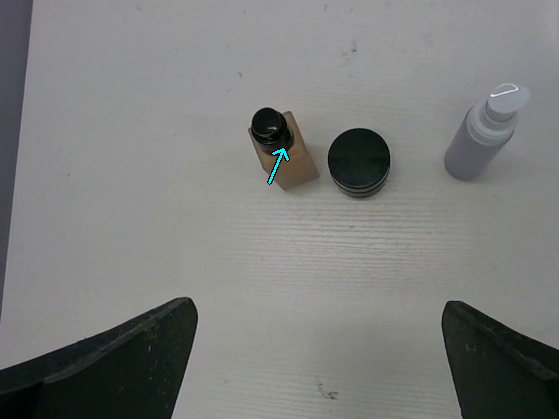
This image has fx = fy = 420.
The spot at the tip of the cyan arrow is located 5.7 inches from the end effector's fingertips.
